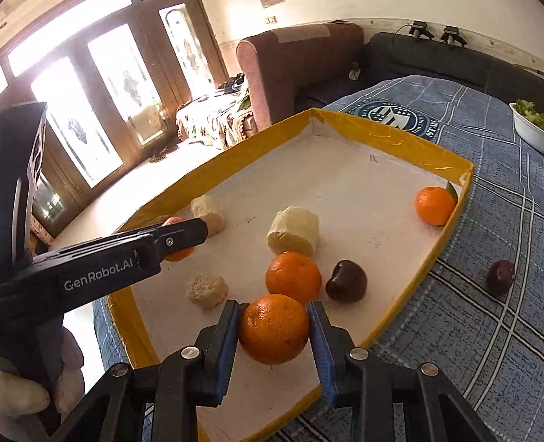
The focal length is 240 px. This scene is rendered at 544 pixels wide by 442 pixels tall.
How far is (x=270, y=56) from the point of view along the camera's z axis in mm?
1060

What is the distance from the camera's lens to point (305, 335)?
0.10 meters

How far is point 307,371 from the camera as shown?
12.7 cm

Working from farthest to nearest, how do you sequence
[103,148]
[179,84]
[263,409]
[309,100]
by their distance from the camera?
[179,84]
[103,148]
[309,100]
[263,409]

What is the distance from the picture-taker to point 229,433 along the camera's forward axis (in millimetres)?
104

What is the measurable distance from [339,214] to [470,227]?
0.13 meters

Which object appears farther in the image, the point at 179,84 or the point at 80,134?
the point at 179,84

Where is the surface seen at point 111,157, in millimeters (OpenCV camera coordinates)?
(-1908, -812, 2360)

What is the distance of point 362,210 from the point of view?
211mm

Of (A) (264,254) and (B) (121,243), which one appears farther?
(A) (264,254)

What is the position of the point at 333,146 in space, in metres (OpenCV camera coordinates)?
(0.079, -0.097, 0.294)

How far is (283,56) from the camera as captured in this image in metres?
1.10

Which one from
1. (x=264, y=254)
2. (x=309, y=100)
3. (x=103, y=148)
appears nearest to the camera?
(x=264, y=254)

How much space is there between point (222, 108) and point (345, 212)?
74.55 inches

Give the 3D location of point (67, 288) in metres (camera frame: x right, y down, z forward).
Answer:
(-0.076, 0.022, 0.062)

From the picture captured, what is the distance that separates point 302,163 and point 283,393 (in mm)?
237

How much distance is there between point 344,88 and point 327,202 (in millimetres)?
1280

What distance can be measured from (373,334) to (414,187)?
0.18m

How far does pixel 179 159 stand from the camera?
7.430ft

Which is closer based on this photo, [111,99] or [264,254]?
[264,254]

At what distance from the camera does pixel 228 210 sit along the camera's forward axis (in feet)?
0.81

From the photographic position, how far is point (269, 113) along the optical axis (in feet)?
4.22

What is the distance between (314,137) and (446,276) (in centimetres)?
24.0
